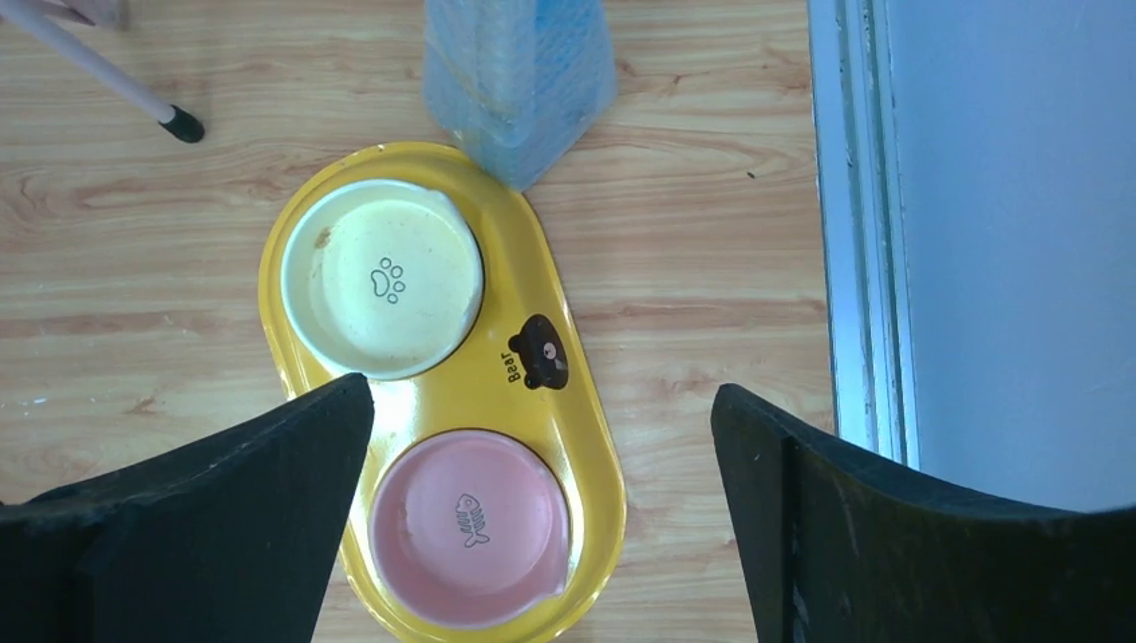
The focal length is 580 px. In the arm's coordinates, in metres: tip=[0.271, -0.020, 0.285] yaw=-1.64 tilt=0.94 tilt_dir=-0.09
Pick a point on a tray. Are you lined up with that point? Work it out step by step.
Tray: at (470, 394)
Spot straight below the gripper: (548, 368)
Offset right in the image ≈ -0.051 m
Offset up in the image ≈ -0.017 m
Image right, in the arm's axes = (cos(yaw), sin(yaw)) = (cos(-1.64), sin(-1.64)) = (-0.069, -0.998)
Image up, in the arm's axes = (-sin(yaw), cos(yaw)) = (0.998, -0.069)
Move = offset right · image right + offset up · image up = -0.051 · (-0.069, -0.998) + (-0.017) · (0.998, -0.069) = (-0.013, 0.052) m
New position = tip + move = (0.271, -0.020) + (-0.013, 0.052) = (0.258, 0.032) m
Length of the move = √((-0.013)² + 0.052²) = 0.054 m
Lined up (within 0.02 m)? 0.054 ≥ 0.02, so no
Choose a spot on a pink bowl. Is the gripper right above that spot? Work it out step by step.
Pink bowl: at (470, 509)
Spot straight below the gripper: (548, 368)
Offset right in the image ≈ -0.054 m
Offset up in the image ≈ -0.097 m
Image right, in the arm's axes = (cos(yaw), sin(yaw)) = (cos(-1.64), sin(-1.64)) = (-0.069, -0.998)
Image up, in the arm's axes = (-sin(yaw), cos(yaw)) = (0.998, -0.069)
Move = offset right · image right + offset up · image up = -0.054 · (-0.069, -0.998) + (-0.097) · (0.998, -0.069) = (-0.093, 0.061) m
New position = tip + move = (0.271, -0.020) + (-0.093, 0.061) = (0.178, 0.041) m
Length of the move = √((-0.093)² + 0.061²) = 0.111 m
Lined up (within 0.02 m)? 0.111 ≥ 0.02, so no
